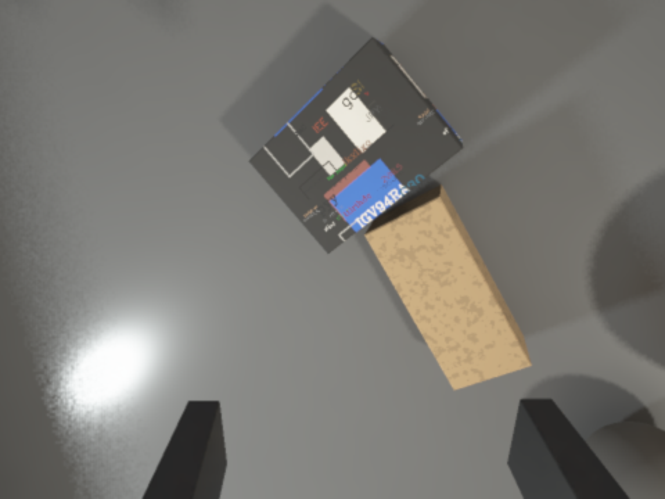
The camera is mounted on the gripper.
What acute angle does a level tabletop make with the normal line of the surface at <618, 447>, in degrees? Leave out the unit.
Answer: 11
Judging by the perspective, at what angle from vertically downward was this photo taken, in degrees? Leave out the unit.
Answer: 23
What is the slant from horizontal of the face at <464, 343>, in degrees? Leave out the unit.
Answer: 0
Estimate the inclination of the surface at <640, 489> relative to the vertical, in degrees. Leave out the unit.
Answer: 54
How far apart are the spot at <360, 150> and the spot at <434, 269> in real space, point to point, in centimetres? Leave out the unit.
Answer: 8
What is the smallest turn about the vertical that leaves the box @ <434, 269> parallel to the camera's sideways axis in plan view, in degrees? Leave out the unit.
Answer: 59
